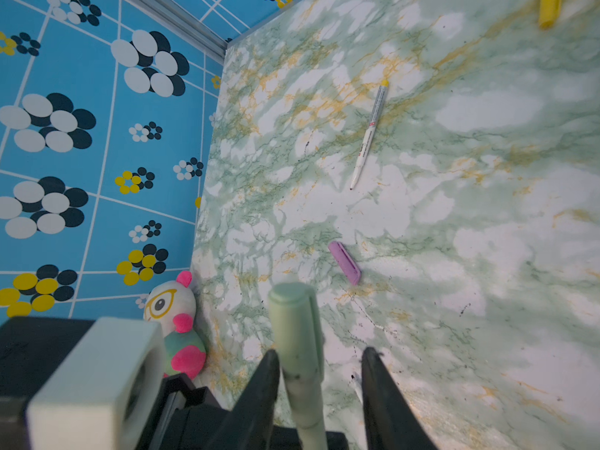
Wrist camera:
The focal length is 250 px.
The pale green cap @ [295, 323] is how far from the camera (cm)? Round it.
7 centimeters

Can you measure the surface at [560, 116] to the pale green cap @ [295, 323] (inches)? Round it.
10 inches

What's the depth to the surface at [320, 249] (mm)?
342 millimeters

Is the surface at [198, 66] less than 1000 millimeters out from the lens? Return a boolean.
true

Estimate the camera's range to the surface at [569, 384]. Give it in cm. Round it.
17 centimeters

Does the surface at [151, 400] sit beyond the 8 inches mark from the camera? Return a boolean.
false

